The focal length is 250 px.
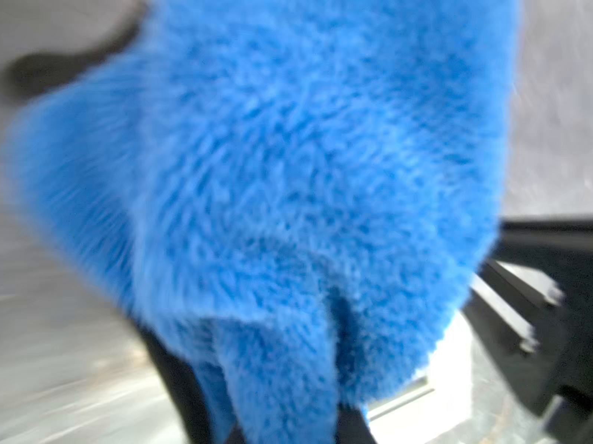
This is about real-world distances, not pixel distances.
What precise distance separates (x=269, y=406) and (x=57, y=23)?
0.13 metres

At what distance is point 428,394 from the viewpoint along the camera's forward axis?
0.17 m

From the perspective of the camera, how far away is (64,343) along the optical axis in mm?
97

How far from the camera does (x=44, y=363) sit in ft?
0.31

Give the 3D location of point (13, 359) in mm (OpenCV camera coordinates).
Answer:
(-108, 49, 91)

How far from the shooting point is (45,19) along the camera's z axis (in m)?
0.08

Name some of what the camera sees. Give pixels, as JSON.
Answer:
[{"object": "cloth", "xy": [271, 173]}]

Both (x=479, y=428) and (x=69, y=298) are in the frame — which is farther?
(x=479, y=428)

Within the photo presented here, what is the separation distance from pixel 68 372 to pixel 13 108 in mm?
96

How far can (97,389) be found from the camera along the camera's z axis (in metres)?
0.10

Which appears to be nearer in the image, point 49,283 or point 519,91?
point 49,283

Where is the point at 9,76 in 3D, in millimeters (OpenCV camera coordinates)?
(-99, -47, 81)

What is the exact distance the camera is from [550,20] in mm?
182

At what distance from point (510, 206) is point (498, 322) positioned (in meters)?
0.13

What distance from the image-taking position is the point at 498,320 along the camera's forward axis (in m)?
0.10

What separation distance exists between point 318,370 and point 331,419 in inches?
0.40

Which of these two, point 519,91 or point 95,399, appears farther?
point 519,91

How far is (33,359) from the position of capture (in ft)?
0.31
